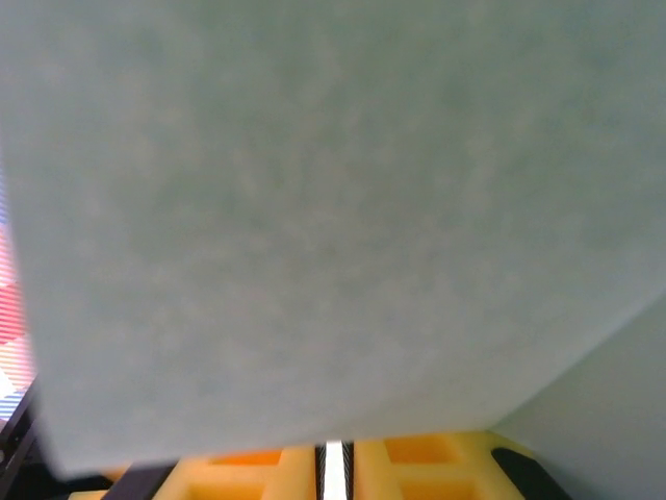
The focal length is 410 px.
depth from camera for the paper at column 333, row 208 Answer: Maybe 1.6 inches.
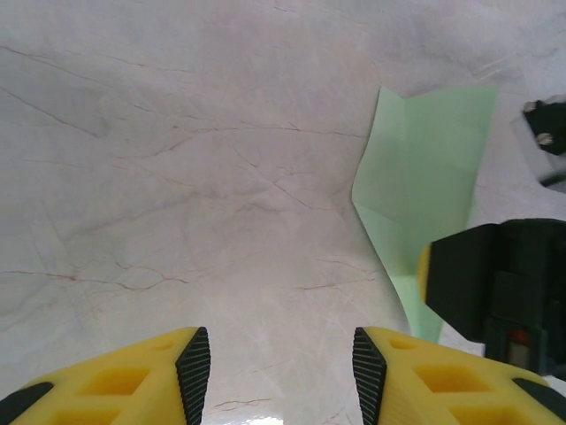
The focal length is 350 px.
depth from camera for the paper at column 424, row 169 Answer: Maybe 10.8 inches.
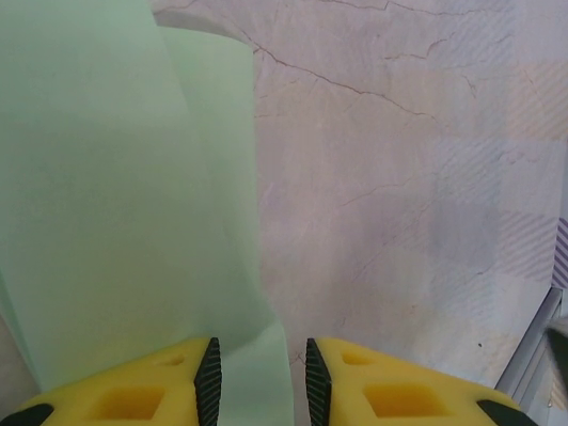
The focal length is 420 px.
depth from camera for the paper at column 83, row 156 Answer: Maybe 2.7 inches.
